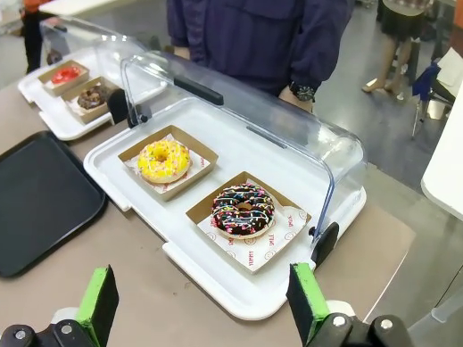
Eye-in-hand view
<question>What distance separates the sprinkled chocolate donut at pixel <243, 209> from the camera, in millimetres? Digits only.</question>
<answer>469</answer>
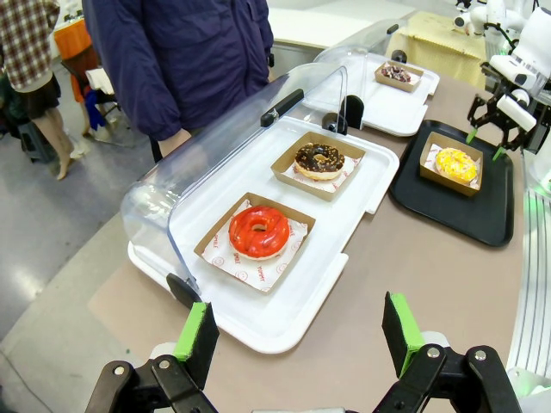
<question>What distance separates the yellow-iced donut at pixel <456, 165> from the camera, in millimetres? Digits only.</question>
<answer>548</answer>
